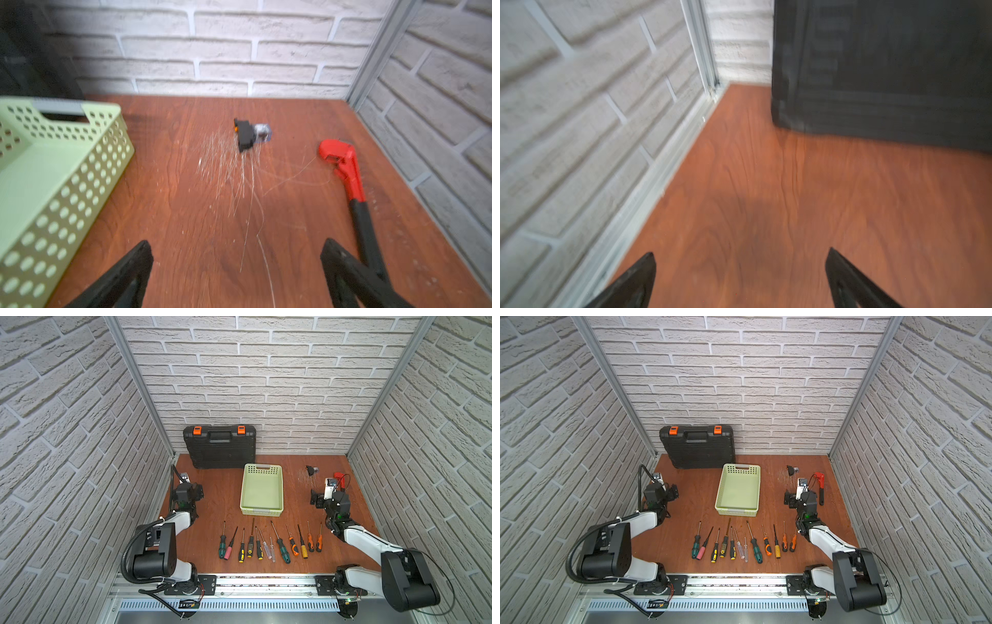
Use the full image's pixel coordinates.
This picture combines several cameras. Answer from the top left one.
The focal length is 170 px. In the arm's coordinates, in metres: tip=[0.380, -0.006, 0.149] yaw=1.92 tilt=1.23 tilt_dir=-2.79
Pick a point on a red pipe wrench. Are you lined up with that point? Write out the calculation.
Red pipe wrench: pixel (344, 162)
Going straight down, the gripper lands at: (240, 289)
Offset right in the image ~ 0.174 m
Offset up in the image ~ 0.162 m
Image right, in the arm's axes = (cos(yaw), sin(yaw)) = (cos(1.92), sin(1.92)) = (-0.342, 0.940)
Image up, in the arm's axes = (-sin(yaw), cos(yaw)) = (-0.940, -0.342)
Move = offset right * image right + offset up * image up = 0.174 * (-0.342, 0.940) + 0.162 * (-0.940, -0.342) = (-0.212, 0.108) m
Goal = tip + move = (0.380, -0.006) + (-0.212, 0.108) = (0.168, 0.102) m
Length of the move = sqrt((-0.212)**2 + 0.108**2) = 0.238 m
Lined up (within 0.02 m)? 0.238 >= 0.02, so no
